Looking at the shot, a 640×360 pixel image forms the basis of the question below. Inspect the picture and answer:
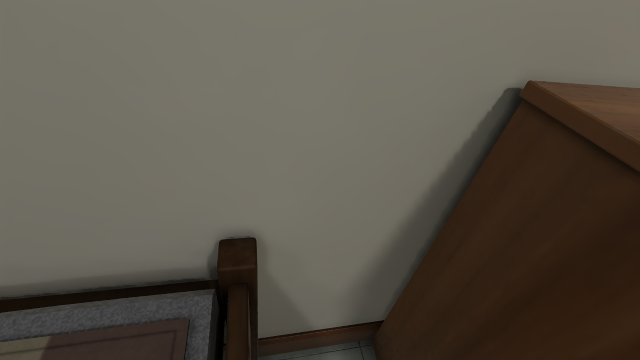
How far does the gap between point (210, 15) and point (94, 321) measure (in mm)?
402

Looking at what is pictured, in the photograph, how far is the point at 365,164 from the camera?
43.9 centimetres

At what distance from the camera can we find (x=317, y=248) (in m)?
0.561

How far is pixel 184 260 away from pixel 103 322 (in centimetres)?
14.6

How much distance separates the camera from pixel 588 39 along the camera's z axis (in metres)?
0.370

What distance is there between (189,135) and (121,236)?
0.724 feet

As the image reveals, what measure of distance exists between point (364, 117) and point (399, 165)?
11.4cm

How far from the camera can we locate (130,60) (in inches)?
11.30

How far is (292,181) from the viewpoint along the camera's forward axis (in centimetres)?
43.4

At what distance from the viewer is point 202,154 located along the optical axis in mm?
374

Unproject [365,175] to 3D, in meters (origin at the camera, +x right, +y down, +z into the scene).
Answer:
(0.072, -0.007, 0.455)

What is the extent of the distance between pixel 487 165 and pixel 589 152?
14.0 cm

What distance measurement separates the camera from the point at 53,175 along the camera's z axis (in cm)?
35.3

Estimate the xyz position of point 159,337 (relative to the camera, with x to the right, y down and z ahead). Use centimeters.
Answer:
(-20.4, 20.0, 36.6)

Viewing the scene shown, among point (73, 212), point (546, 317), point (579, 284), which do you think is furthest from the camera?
point (73, 212)

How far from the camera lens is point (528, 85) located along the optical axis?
36.7cm

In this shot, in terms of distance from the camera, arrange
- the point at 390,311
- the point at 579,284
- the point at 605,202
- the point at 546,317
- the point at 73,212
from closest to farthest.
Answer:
the point at 605,202, the point at 579,284, the point at 546,317, the point at 73,212, the point at 390,311

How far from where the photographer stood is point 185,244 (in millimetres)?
481

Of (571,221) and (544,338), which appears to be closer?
(571,221)

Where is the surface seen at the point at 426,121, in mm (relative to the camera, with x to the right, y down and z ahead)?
(150, -83, 407)

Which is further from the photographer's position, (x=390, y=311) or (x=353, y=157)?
(x=390, y=311)

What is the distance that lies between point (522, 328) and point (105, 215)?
603 millimetres

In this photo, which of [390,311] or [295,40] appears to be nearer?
[295,40]
